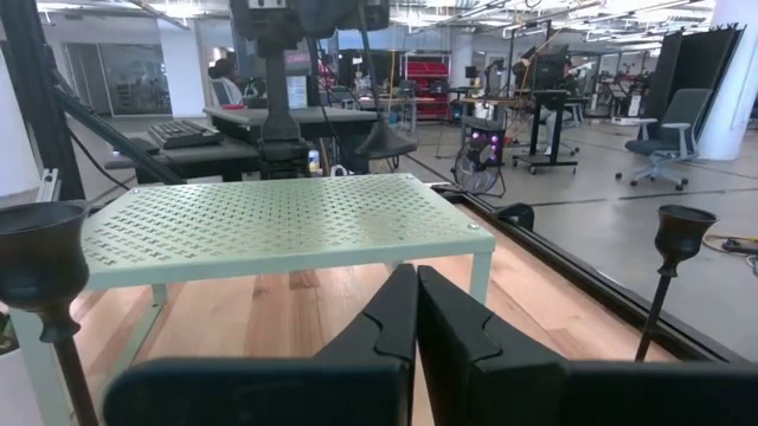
Prompt: If this image were split down the middle into two tiles, which tile would hold the part of the black holder seen at [43, 271], left or right?
Response: left

Prompt: Panning which way, left or right, would be sensible if you want the black holder seen at [43, 271] centred in the shot?
Response: left

